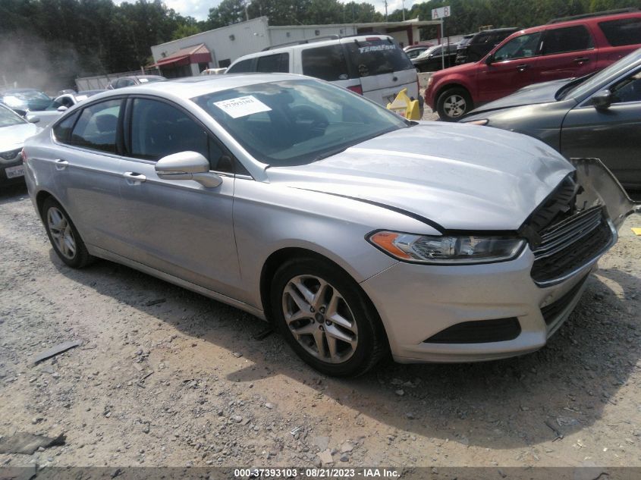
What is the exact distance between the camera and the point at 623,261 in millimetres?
3775

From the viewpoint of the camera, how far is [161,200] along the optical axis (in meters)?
3.42

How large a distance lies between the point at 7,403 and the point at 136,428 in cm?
97

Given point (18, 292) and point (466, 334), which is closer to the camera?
point (466, 334)

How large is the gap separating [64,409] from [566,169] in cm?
325

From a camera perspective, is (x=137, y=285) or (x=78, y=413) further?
(x=137, y=285)

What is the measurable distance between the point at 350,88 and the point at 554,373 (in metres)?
6.07

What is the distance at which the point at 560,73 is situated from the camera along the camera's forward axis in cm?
891

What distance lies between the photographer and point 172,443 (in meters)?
2.55

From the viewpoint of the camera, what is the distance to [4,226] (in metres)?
6.73

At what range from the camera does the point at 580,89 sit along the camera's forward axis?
4.94 metres

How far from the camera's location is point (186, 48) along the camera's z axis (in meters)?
39.2

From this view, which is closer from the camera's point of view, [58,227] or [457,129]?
[457,129]

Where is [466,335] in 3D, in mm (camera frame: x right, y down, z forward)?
(673, 442, 2357)

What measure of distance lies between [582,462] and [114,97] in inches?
154

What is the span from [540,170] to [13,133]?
904cm

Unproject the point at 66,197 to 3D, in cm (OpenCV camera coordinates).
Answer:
(-220, -37, 441)

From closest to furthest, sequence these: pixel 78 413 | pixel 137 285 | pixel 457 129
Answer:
pixel 78 413 < pixel 457 129 < pixel 137 285

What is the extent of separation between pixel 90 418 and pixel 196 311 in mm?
1175

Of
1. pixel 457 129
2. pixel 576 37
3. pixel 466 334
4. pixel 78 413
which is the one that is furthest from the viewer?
pixel 576 37

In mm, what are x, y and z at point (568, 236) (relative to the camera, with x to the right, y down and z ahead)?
(1266, -15, 2604)

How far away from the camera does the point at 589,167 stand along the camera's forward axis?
3.28 metres

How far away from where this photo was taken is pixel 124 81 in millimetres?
19328
